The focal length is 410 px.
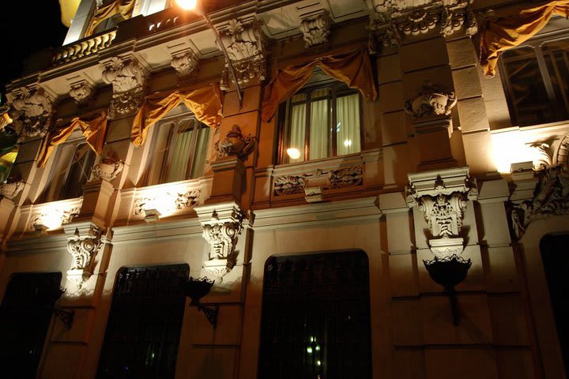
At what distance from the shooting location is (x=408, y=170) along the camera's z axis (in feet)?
27.0

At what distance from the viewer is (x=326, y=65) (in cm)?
1018

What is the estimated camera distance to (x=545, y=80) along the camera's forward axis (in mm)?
8781

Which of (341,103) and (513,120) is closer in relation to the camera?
(513,120)

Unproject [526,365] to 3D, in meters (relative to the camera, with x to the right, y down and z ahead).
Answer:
(3.63, 2.65, 6.21)

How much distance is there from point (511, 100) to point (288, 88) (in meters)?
5.02

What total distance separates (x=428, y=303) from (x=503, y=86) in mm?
5213

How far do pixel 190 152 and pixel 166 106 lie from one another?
1448 millimetres

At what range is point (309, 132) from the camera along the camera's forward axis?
34.1 ft

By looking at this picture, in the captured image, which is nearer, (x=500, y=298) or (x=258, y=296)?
(x=500, y=298)

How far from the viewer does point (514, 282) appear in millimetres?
6672

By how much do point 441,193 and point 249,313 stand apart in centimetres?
441

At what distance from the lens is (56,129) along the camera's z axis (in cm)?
1340

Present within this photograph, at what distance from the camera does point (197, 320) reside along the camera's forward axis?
861cm

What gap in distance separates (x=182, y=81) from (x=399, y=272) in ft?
27.6

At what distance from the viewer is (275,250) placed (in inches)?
348

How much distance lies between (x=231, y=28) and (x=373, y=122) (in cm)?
476

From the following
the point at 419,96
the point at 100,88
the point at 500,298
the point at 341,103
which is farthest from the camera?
the point at 100,88

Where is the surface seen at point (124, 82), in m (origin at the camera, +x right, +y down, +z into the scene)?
(-4.87, -3.26, 12.62)

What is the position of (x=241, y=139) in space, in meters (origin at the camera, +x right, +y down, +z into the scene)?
(-1.04, -1.21, 10.00)

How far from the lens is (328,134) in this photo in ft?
33.4

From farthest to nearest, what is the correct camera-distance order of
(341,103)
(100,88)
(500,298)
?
(100,88) > (341,103) > (500,298)

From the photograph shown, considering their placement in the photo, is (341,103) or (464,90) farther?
(341,103)
